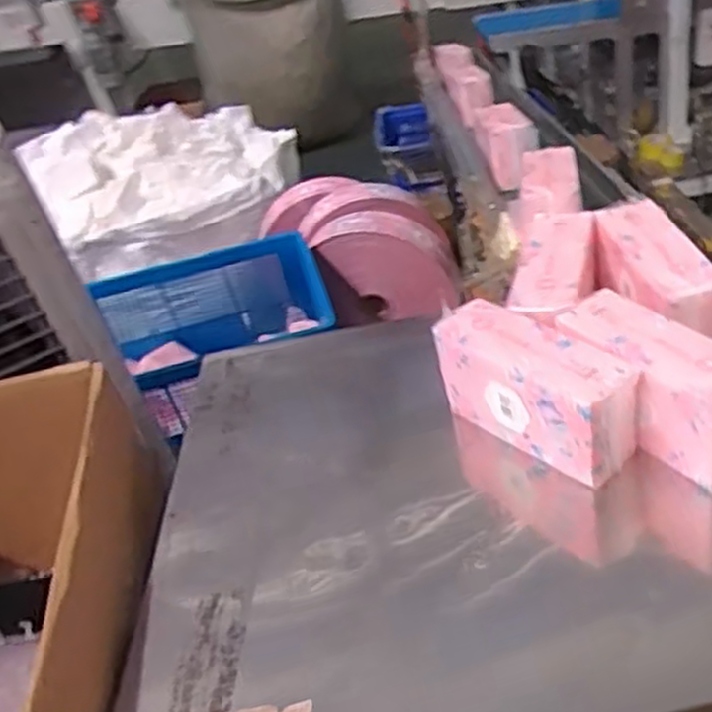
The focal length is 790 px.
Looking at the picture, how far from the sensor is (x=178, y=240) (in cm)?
235.0

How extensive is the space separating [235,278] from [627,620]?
1.473 meters

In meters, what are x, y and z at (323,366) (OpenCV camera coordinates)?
(-0.034, 0.017, 1.159)

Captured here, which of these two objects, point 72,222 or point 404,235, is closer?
point 404,235

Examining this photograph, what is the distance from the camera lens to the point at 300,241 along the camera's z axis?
2.173 m

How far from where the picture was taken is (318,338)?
3.999 ft

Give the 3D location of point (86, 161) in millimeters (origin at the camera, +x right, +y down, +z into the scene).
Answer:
(-731, -552, 2550)

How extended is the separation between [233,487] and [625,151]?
86.41 inches

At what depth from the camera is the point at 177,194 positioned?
2.596 metres

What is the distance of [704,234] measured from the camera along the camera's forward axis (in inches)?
88.16

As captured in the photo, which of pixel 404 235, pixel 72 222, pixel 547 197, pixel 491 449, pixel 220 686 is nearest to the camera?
pixel 220 686

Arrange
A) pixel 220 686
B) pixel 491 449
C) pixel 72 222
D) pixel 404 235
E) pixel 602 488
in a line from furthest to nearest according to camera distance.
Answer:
pixel 72 222 → pixel 404 235 → pixel 491 449 → pixel 602 488 → pixel 220 686

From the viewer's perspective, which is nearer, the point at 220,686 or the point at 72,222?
the point at 220,686

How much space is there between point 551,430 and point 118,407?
55.9 cm

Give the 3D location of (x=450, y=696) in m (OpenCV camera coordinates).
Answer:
(0.136, 0.478, 1.081)

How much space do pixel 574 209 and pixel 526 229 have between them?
0.099 metres

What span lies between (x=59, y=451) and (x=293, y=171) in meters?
1.906

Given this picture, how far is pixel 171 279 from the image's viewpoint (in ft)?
7.075

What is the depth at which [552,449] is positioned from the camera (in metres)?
0.869

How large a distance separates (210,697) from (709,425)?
549 mm

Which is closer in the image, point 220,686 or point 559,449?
point 220,686

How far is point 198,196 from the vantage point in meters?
2.599

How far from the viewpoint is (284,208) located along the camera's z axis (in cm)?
245.8
